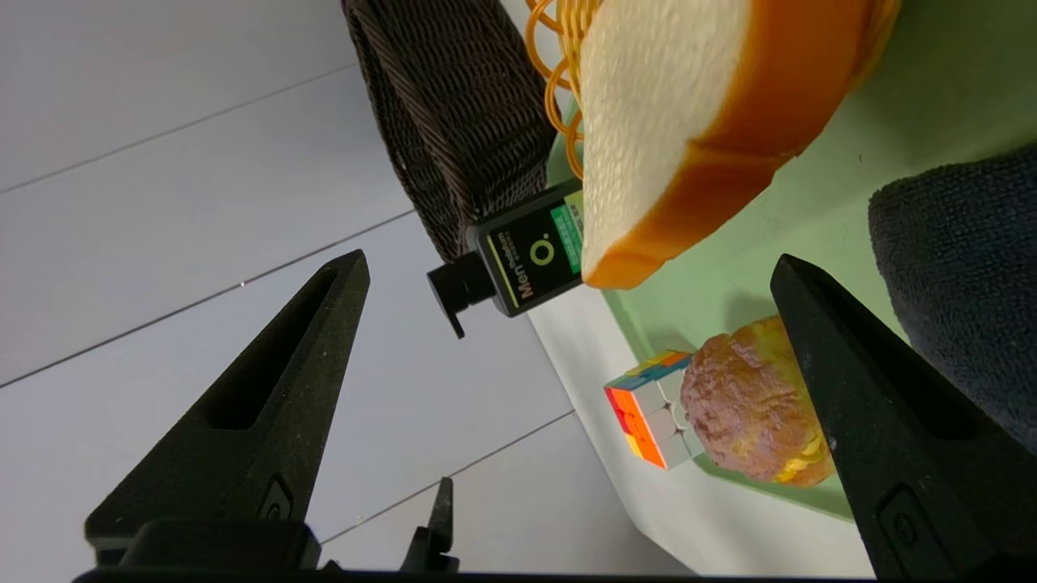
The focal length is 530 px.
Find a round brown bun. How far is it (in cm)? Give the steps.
Position in the image: (747, 403)
Edge pixels: (721, 334), (775, 481)
Span in the image = sqrt((775 - 721)^2 + (481 - 334)^2) = 157 px
Physical span ≈ 6.7 cm
Distance from the camera = focal length * physical span / span in the image = 530 * 6.7 / 157 = 22.6 cm
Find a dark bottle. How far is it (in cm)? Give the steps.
Position in the image: (516, 270)
Edge pixels: (496, 214), (539, 304)
Span in the image = sqrt((539 - 496)^2 + (304 - 214)^2) = 100 px
Physical span ≈ 6.2 cm
Distance from the camera = focal length * physical span / span in the image = 530 * 6.2 / 100 = 32.9 cm
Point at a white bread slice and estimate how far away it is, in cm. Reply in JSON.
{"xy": [718, 78], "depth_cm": 10.3}
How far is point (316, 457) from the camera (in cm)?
9.1
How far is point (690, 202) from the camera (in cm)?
13.2
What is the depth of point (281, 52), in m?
0.40
